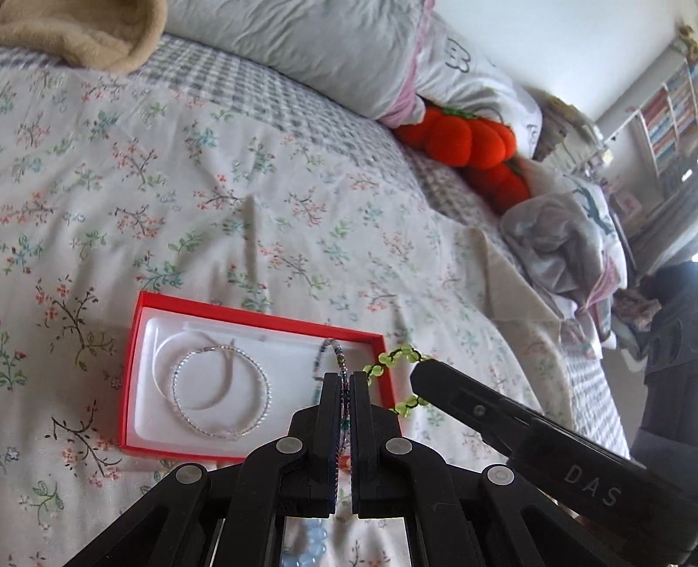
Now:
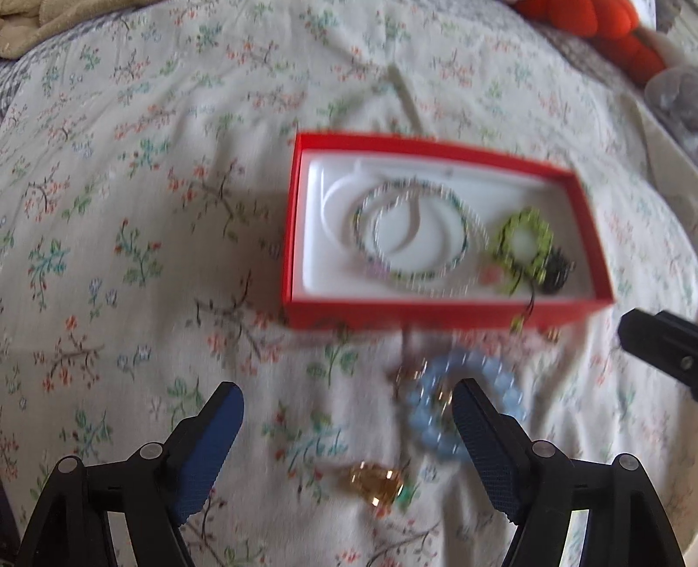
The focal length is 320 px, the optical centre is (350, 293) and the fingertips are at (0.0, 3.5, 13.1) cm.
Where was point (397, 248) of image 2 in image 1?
[210, 404]
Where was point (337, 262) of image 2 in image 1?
[162, 412]
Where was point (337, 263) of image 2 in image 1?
[162, 413]
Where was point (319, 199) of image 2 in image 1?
[152, 352]
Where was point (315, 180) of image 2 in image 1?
[150, 335]
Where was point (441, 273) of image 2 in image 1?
[244, 430]
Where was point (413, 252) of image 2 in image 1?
[224, 408]
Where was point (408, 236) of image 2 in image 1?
[220, 393]
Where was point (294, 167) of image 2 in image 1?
[135, 321]
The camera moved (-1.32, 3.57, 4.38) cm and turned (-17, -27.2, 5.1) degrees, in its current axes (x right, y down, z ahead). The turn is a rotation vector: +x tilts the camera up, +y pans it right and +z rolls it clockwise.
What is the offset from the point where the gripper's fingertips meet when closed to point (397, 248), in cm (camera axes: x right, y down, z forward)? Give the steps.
Same point in image 1: (210, 404)
Lens distortion: too large to triangulate
Estimated depth ≈ 15.8 cm
Right of the camera = (x - centre x) · depth / focal length = (397 - 350) · 15.8 / 320 = 2.3 cm
Down from the camera = (y - centre y) · depth / focal length = (248 - 293) · 15.8 / 320 = -2.2 cm
From the fingertips = (right, down, depth) - fingertips = (2.3, -2.2, 15.8) - (0.0, 3.5, 13.1) = (2.3, -5.7, 2.7) cm
Between the fingers? no
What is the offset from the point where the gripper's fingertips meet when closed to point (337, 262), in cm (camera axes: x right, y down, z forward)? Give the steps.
Same point in image 1: (162, 412)
Lens distortion: too large to triangulate
Estimated depth ≈ 15.1 cm
Right of the camera = (x - centre x) · depth / focal length = (337 - 350) · 15.1 / 320 = -0.6 cm
Down from the camera = (y - centre y) · depth / focal length = (262 - 293) · 15.1 / 320 = -1.5 cm
From the fingertips = (right, down, depth) - fingertips = (-0.6, -1.5, 15.1) - (0.0, 3.5, 13.1) = (-0.6, -5.0, 2.0) cm
Between the fingers? no
